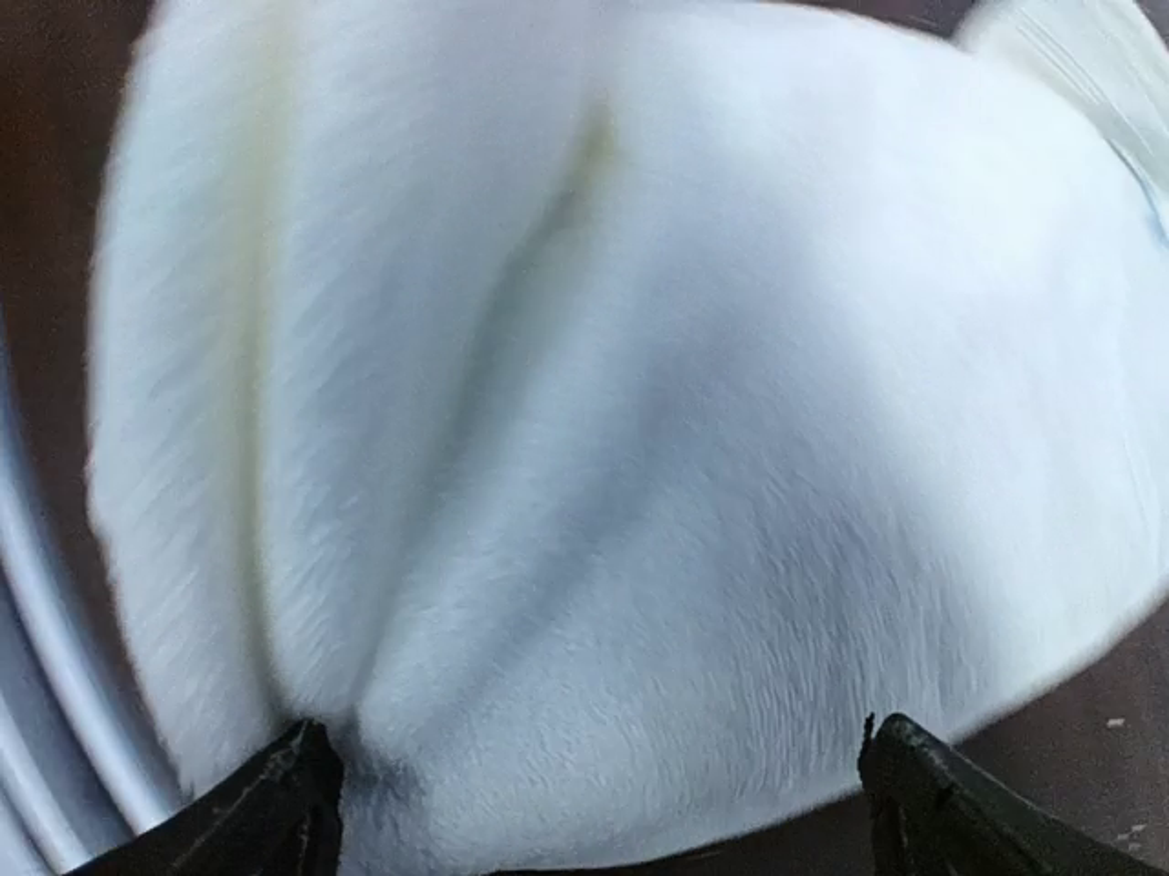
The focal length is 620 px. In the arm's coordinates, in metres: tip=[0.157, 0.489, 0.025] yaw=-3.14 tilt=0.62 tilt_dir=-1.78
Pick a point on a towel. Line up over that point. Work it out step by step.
Towel: pixel (618, 396)
Spot straight below the gripper: (599, 757)
Offset right in the image ≈ 0.003 m
Offset up in the image ≈ 0.063 m
Image right, in the arm's axes = (cos(yaw), sin(yaw)) = (cos(-3.14), sin(-3.14)) = (-1.000, -0.002)
Image up, in the arm's axes = (-sin(yaw), cos(yaw)) = (0.002, -1.000)
Move = offset right × image right + offset up × image up = 0.003 × (-1.000, -0.002) + 0.063 × (0.002, -1.000) = (-0.003, -0.063) m
Target = tip + move = (0.157, 0.489) + (-0.003, -0.063) = (0.154, 0.426) m
Length of the move = √((-0.003)² + (-0.063)²) = 0.063 m
Already lined up (within 0.02 m)? 0.063 ≥ 0.02, so no
